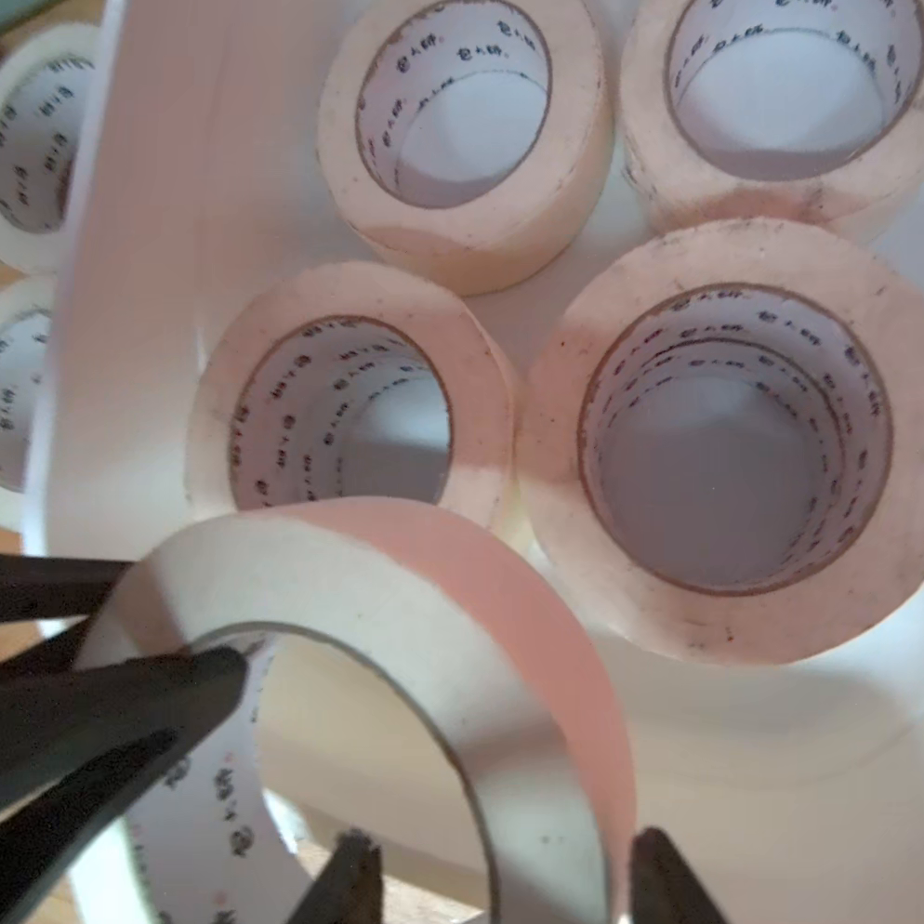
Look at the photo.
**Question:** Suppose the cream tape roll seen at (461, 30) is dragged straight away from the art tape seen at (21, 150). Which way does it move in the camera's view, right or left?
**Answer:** right

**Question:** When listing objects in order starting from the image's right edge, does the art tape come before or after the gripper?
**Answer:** after

